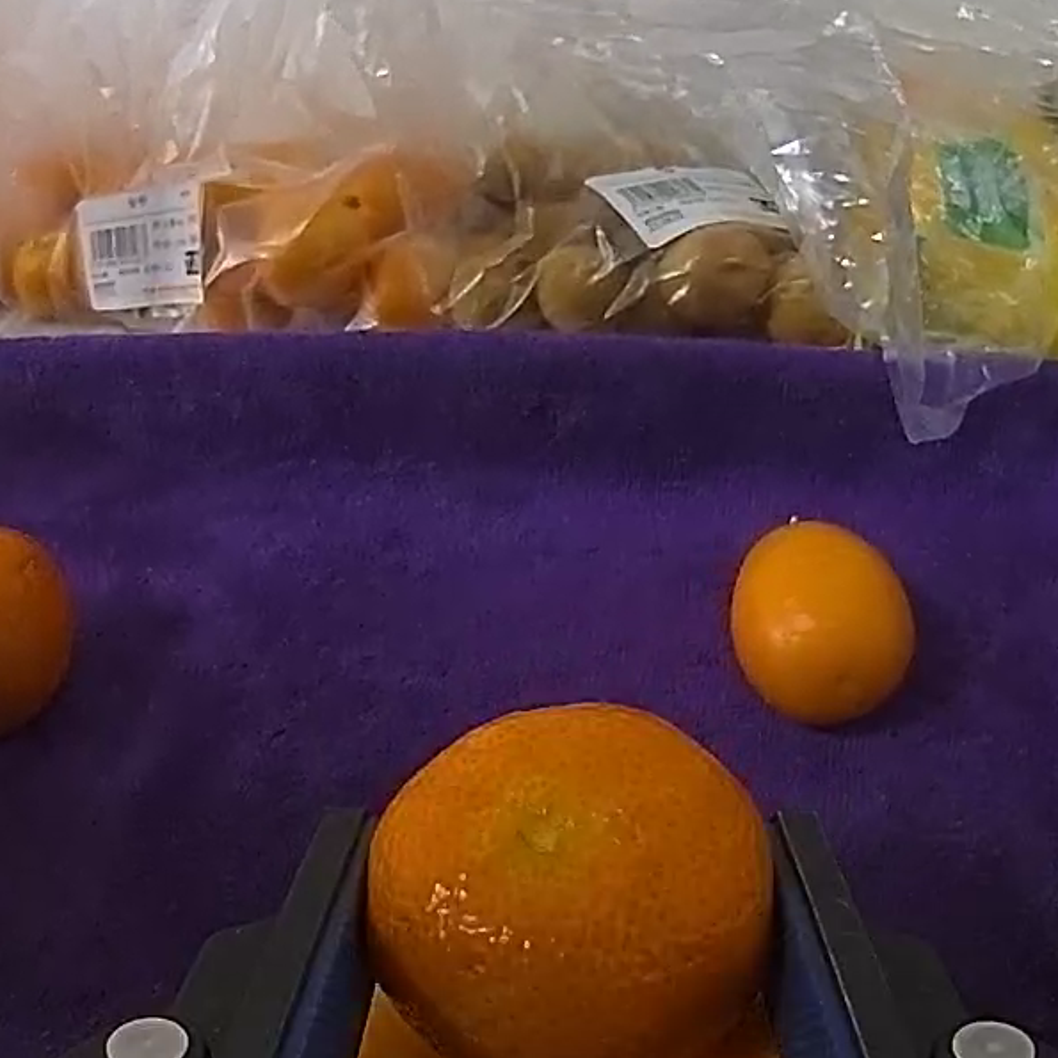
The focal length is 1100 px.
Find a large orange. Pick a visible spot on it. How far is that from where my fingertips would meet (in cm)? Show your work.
Where the fingertips would meet: pixel (580, 863), depth ~ 12.9 cm
Large orange: pixel (573, 895), depth ~ 9.7 cm
Ahead = object depth - fingertip depth = 9.7 - 12.9 = -3.2 cm
Right of the fingertips ~ -0.1 cm
Down from the fingertips ~ -0.6 cm
Total distance = sqrt(ahead**2 + right**2 + down**2) = sqrt((-3.2)**2 + (-0.1)**2 + (-0.6)**2) = 3.3 cm
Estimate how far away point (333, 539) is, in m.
0.238
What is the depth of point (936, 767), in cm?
18.4
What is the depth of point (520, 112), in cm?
28.0
